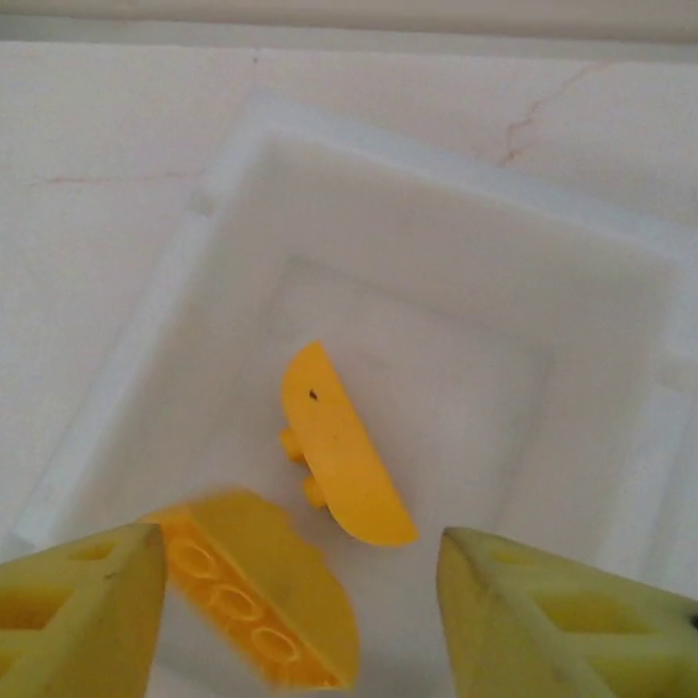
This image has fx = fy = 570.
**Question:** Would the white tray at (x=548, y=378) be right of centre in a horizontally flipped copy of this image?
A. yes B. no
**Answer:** B

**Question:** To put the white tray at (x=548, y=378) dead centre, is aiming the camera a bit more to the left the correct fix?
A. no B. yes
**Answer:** A

